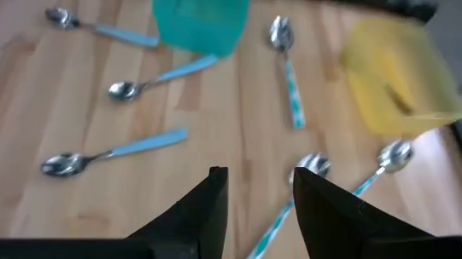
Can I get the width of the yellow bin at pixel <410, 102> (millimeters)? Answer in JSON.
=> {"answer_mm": 147}
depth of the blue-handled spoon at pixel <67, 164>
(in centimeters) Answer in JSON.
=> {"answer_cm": 30}
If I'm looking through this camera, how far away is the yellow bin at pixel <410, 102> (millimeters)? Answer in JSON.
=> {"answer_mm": 462}
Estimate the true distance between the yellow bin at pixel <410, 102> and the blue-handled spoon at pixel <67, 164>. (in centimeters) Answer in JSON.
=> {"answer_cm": 51}
